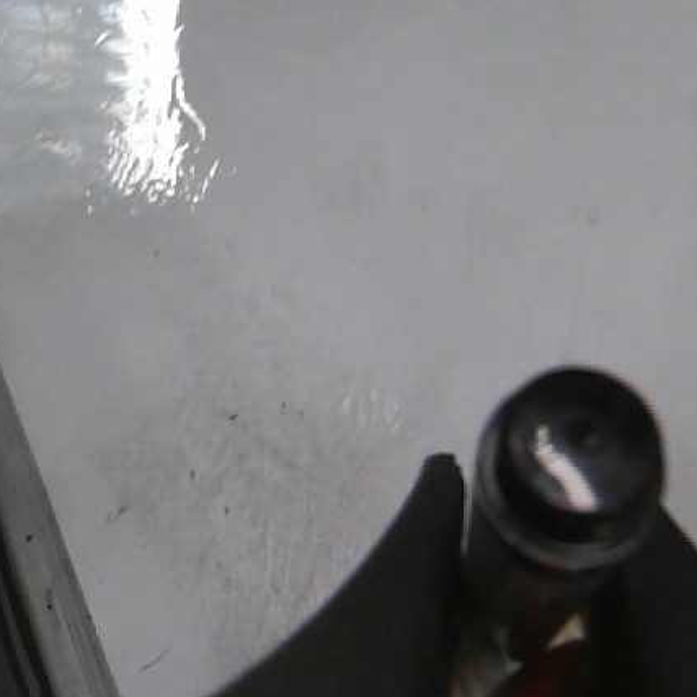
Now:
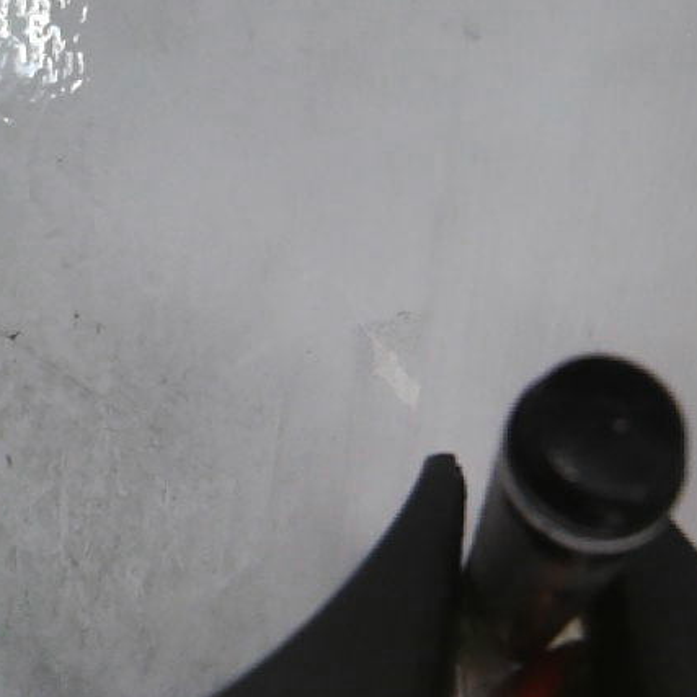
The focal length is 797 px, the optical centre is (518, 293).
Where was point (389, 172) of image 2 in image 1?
[527, 315]
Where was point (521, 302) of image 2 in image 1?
hidden
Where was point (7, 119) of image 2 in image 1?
[232, 253]
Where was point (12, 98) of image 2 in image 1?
[236, 237]
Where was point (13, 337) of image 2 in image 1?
[233, 417]
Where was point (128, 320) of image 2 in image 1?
[324, 411]
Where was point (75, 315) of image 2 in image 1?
[283, 405]
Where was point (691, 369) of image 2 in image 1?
out of view
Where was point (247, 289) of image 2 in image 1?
[416, 394]
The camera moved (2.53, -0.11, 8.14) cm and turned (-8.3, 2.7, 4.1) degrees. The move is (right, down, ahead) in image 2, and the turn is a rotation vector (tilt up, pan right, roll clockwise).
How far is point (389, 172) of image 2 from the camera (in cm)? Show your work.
Match in image 1: (527, 315)
Lens distortion: small
Without the rotation = (527, 315) rotated by (8.3, -2.7, -4.1) degrees = (487, 200)
Disparity in x = 487 - 389 = 98 px
Pixels from centre = 487 - 518 = -31 px
Depth = (focal length * move right - pixels from centre * move ahead) / disparity = (797 * 2.53 - (-31) * 8.14) / 98 = (2016.41 - (-252.34)) / 98 = 2268.75 / 98 = 23.2 cm
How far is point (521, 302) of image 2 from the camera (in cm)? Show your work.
Match in image 1: hidden, so can't triangulate
Depth by eye ~ 20.8 cm
